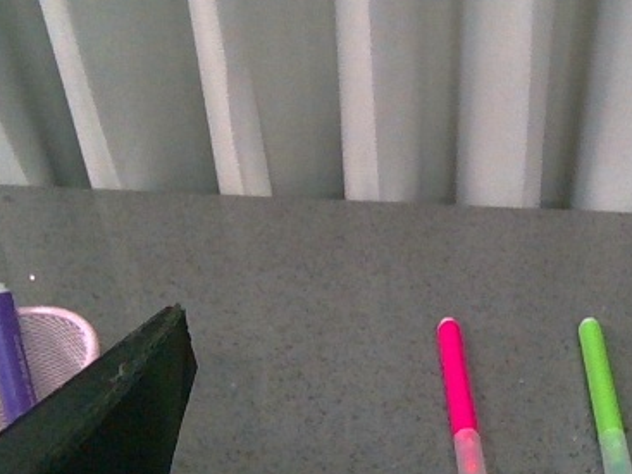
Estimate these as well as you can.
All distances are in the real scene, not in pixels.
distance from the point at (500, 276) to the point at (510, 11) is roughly 214 millimetres
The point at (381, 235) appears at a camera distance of 604 millimetres.
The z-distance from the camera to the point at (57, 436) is 78 millimetres.
